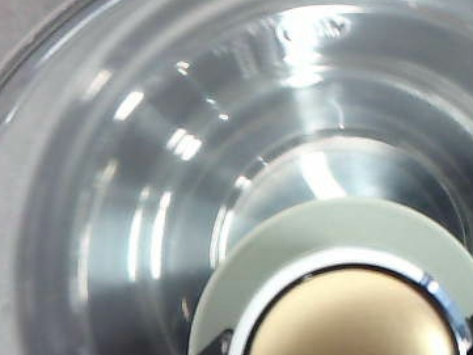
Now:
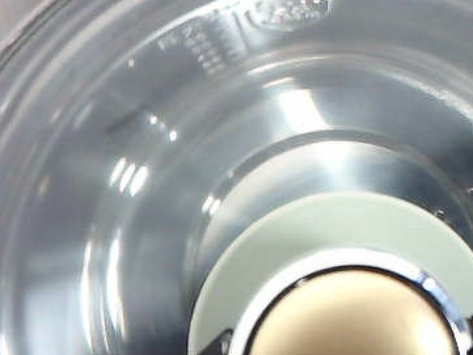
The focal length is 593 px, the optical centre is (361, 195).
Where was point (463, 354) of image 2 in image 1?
moved
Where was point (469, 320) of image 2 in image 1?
moved
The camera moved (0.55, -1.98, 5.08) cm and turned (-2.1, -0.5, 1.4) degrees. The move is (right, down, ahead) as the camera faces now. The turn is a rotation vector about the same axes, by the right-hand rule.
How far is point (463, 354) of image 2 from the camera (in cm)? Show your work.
In image 1: it moved, so can't triangulate
Depth ≈ 11.1 cm
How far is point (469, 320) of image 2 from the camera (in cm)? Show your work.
In image 1: it moved, so can't triangulate
Depth ≈ 12.4 cm
